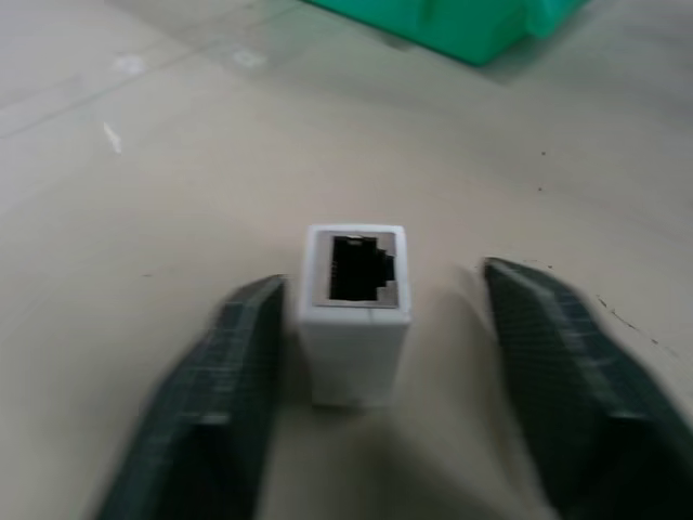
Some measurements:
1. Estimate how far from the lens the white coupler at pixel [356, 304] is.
7.3 cm
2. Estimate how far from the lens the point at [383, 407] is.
8.9 cm
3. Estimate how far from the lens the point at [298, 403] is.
9.0 cm
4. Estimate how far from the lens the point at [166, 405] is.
6.2 cm
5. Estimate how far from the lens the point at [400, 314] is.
7.2 cm
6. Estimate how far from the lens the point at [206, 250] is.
11.7 cm
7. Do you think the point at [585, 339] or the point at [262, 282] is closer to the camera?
the point at [585, 339]
